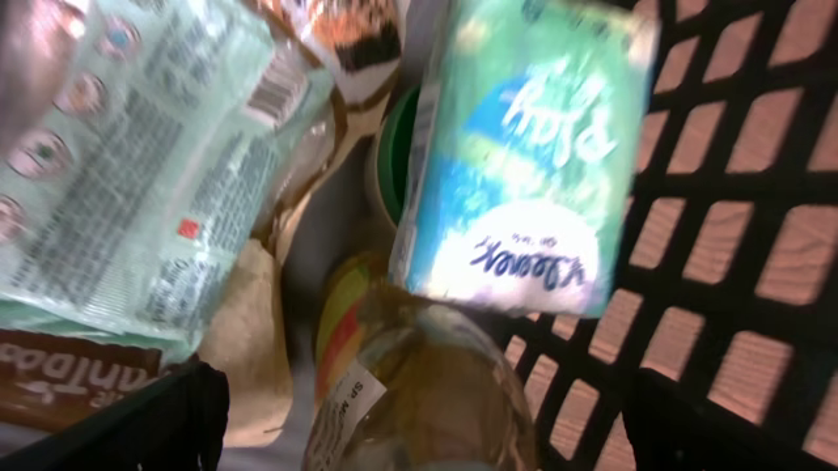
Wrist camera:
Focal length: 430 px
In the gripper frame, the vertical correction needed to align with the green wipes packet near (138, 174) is 1.3 in up.
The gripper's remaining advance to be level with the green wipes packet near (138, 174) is 2.0 in.
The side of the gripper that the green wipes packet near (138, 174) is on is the left.
